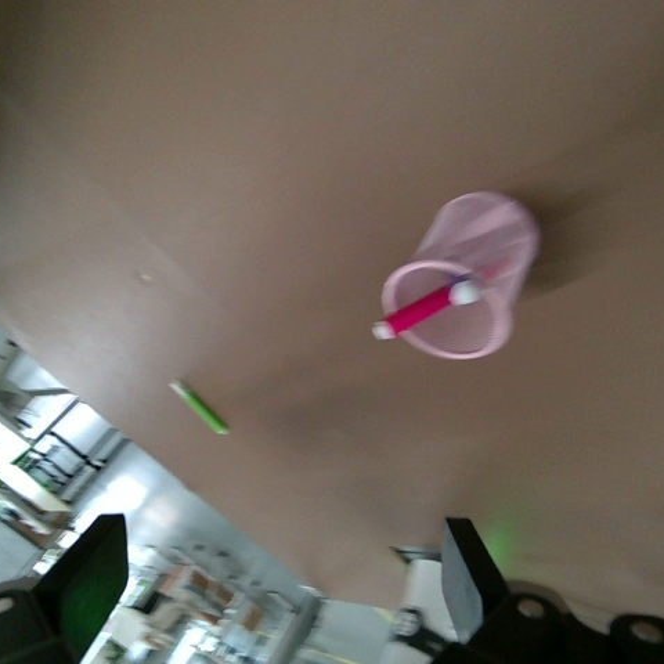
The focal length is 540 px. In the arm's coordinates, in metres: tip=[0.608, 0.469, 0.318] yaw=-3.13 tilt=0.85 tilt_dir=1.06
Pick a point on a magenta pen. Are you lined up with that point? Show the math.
Magenta pen: pixel (423, 310)
Going straight down, the gripper lands at: (539, 113)
Offset right in the image ≈ -0.029 m
Offset up in the image ≈ -0.115 m
Image right, in the arm's axes = (cos(yaw), sin(yaw)) = (cos(-3.13), sin(-3.13)) = (-1.000, -0.012)
Image up, in the arm's axes = (-sin(yaw), cos(yaw)) = (0.012, -1.000)
Move = offset right × image right + offset up × image up = -0.029 × (-1.000, -0.012) + (-0.115) × (0.012, -1.000) = (0.028, 0.115) m
Goal = tip + move = (0.608, 0.469) + (0.028, 0.115) = (0.636, 0.584) m
Distance to move = √(0.028² + 0.115²) = 0.118 m
Lined up (within 0.02 m)? 0.118 ≥ 0.02, so no
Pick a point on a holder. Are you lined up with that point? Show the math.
Holder: pixel (486, 264)
Going straight down, the gripper lands at: (539, 113)
Offset right in the image ≈ 0.003 m
Offset up in the image ≈ -0.069 m
Image right, in the arm's axes = (cos(yaw), sin(yaw)) = (cos(-3.13), sin(-3.13)) = (-1.000, -0.012)
Image up, in the arm's axes = (-sin(yaw), cos(yaw)) = (0.012, -1.000)
Move = offset right × image right + offset up × image up = 0.003 × (-1.000, -0.012) + (-0.069) × (0.012, -1.000) = (-0.004, 0.069) m
Goal = tip + move = (0.608, 0.469) + (-0.004, 0.069) = (0.604, 0.538) m
Distance to move = √((-0.004)² + 0.069²) = 0.069 m
Lined up (within 0.02 m)? 0.069 ≥ 0.02, so no
